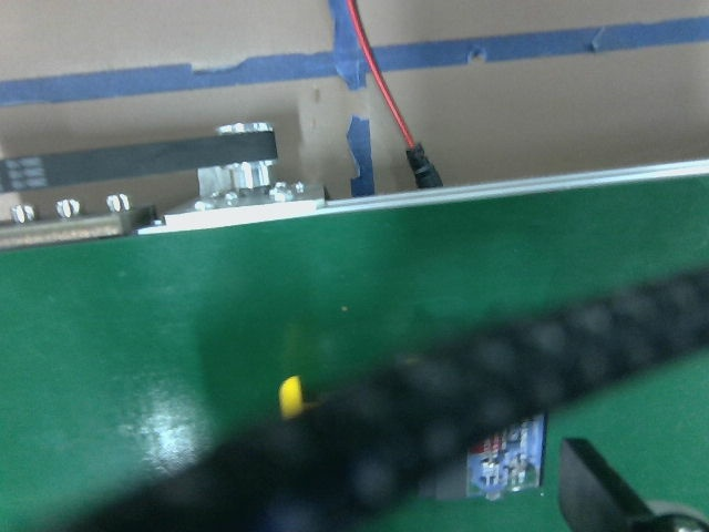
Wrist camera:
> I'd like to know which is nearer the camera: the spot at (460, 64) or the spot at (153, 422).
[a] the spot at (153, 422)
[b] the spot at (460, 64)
a
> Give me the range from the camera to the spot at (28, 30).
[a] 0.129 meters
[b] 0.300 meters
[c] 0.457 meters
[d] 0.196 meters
d
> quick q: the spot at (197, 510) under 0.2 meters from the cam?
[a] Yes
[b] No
a
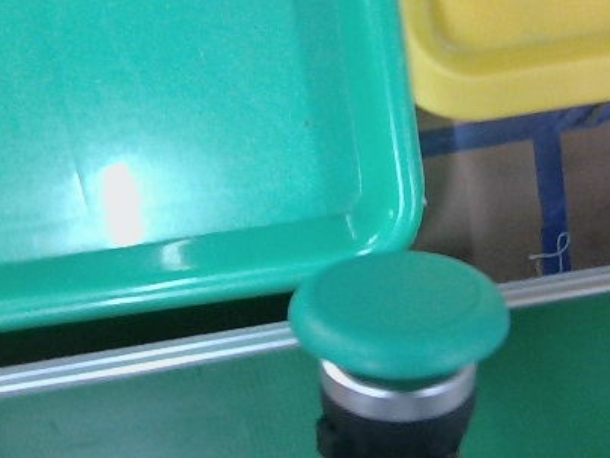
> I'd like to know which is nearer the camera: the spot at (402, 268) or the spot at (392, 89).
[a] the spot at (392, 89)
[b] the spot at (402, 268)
b
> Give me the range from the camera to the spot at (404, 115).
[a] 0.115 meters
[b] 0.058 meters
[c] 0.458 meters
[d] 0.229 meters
d
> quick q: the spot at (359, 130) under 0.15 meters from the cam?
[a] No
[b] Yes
a
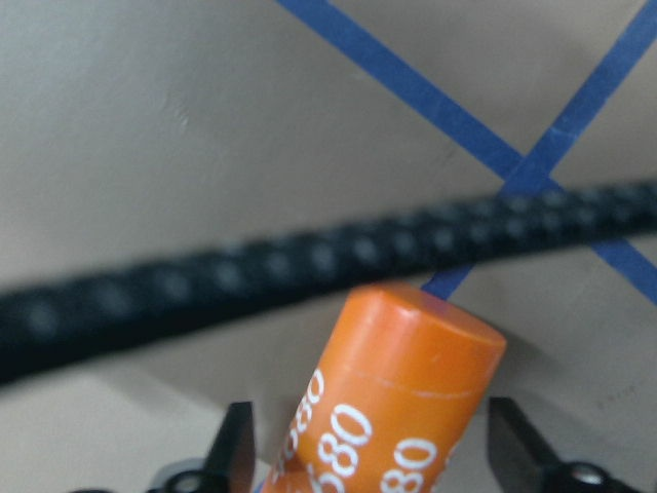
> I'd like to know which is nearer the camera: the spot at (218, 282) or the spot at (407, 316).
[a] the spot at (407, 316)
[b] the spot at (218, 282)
a
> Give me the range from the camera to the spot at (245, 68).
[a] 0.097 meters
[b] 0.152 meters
b
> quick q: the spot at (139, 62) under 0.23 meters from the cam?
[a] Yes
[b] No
a
